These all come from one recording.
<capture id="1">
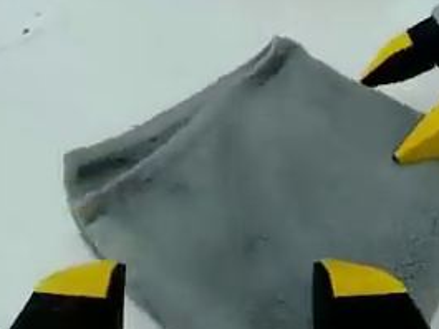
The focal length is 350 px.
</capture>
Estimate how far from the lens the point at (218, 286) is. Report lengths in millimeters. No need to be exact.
~158mm

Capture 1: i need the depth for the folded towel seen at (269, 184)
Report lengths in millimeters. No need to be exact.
~183mm

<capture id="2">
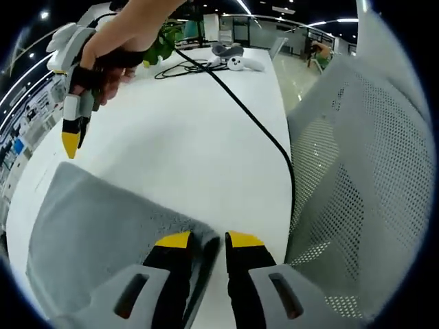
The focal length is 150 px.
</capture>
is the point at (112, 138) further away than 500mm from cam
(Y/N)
N

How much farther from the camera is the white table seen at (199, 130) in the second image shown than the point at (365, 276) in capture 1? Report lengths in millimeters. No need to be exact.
122mm

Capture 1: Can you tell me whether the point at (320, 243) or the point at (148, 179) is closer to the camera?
the point at (320, 243)

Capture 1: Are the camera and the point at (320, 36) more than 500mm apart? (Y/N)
N

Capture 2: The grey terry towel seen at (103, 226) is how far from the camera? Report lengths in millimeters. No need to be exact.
~120mm

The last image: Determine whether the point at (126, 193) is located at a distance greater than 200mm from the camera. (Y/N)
N

